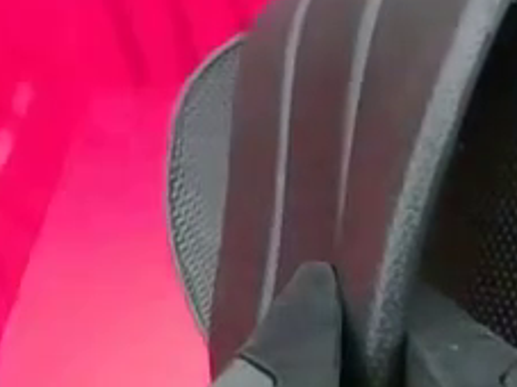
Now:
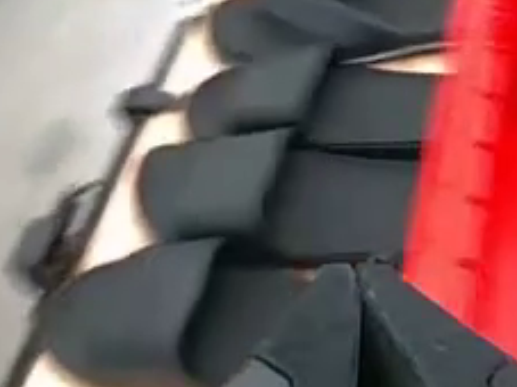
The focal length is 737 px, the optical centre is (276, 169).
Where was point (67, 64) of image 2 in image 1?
out of view
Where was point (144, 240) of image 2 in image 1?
out of view
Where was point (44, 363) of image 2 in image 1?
out of view
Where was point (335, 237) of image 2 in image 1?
out of view
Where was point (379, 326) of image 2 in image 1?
on the gripper
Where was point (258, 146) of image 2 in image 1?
out of view
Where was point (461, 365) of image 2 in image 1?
on the gripper
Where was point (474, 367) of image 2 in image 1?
on the gripper
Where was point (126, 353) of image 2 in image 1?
out of view
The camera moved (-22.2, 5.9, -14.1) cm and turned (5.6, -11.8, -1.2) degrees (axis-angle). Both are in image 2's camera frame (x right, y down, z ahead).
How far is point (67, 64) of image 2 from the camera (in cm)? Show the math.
Match in image 1: out of view, so can't triangulate
Depth by eye: about 217.7 cm
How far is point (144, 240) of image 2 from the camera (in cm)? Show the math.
Match in image 1: out of view, so can't triangulate
Depth by eye: about 58.4 cm
